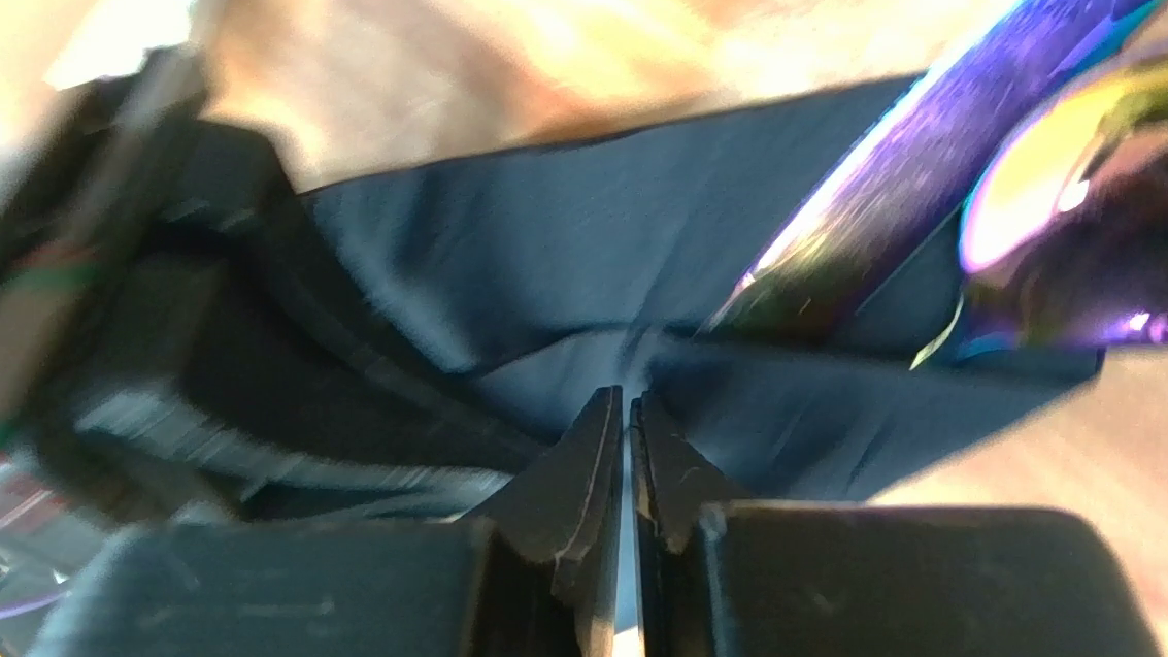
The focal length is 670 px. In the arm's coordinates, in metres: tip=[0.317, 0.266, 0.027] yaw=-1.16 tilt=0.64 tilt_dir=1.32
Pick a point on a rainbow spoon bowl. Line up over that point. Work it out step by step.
Rainbow spoon bowl: at (1130, 216)
Where the gripper would land: (632, 396)
Gap right in the picture: about 0.078 m
Gap up in the picture: about 0.057 m
Picture right, in the arm's axes = (cos(yaw), sin(yaw)) = (cos(-1.16), sin(-1.16)) = (0.399, -0.917)
Picture up, in the arm's axes = (-sin(yaw), cos(yaw)) = (0.917, 0.399)
Move = gap right * picture right + gap up * picture up = 0.078 * (0.399, -0.917) + 0.057 * (0.917, 0.399) = (0.083, -0.049) m
Goal = tip + move = (0.317, 0.266) + (0.083, -0.049) = (0.400, 0.217) m
Distance to move = sqrt(0.083^2 + (-0.049)^2) = 0.096 m
Lined up before moving (within 0.02 m)? 0.096 >= 0.02, so no
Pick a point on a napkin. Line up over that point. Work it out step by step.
Napkin: at (595, 254)
Where the gripper would land: (632, 396)
Gap right in the picture: about -0.010 m
Gap up in the picture: about 0.032 m
Picture right, in the arm's axes = (cos(yaw), sin(yaw)) = (cos(-1.16), sin(-1.16)) = (0.399, -0.917)
Picture up, in the arm's axes = (-sin(yaw), cos(yaw)) = (0.917, 0.399)
Move = gap right * picture right + gap up * picture up = -0.010 * (0.399, -0.917) + 0.032 * (0.917, 0.399) = (0.025, 0.022) m
Goal = tip + move = (0.317, 0.266) + (0.025, 0.022) = (0.342, 0.288) m
Distance to move = sqrt(0.025^2 + 0.022^2) = 0.033 m
Lined up before moving (within 0.02 m)? 0.033 >= 0.02, so no
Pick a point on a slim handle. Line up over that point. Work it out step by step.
Slim handle: at (905, 168)
Where the gripper would land: (632, 396)
Gap right in the picture: about 0.049 m
Gap up in the picture: about 0.058 m
Picture right, in the arm's axes = (cos(yaw), sin(yaw)) = (cos(-1.16), sin(-1.16)) = (0.399, -0.917)
Picture up, in the arm's axes = (-sin(yaw), cos(yaw)) = (0.917, 0.399)
Move = gap right * picture right + gap up * picture up = 0.049 * (0.399, -0.917) + 0.058 * (0.917, 0.399) = (0.073, -0.022) m
Goal = tip + move = (0.317, 0.266) + (0.073, -0.022) = (0.390, 0.244) m
Distance to move = sqrt(0.073^2 + (-0.022)^2) = 0.076 m
Lined up before moving (within 0.02 m)? 0.076 >= 0.02, so no
